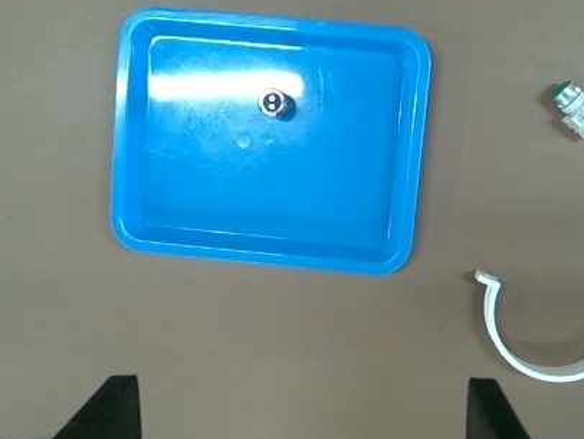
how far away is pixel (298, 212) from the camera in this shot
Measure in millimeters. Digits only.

634

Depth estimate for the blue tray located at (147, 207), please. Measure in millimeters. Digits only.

654

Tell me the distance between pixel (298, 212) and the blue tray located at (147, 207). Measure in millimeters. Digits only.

174

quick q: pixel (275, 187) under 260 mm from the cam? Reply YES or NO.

NO

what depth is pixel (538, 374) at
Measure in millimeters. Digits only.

604

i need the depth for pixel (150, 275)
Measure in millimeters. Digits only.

664

